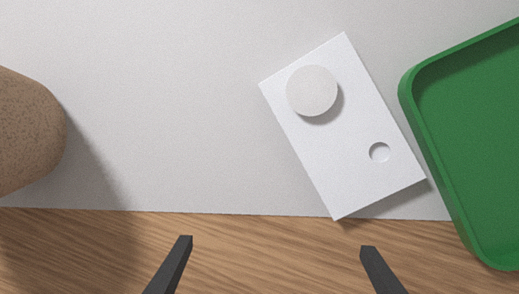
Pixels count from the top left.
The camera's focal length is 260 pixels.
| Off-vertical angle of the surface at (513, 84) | 90° |
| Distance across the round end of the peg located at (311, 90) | 3 cm |
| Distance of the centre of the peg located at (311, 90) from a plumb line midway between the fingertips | 9 cm |
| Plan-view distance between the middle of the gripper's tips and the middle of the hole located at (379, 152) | 8 cm |
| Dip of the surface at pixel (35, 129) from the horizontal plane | 78° |
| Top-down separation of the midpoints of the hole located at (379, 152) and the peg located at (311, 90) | 6 cm |
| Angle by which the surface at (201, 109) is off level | 0° |
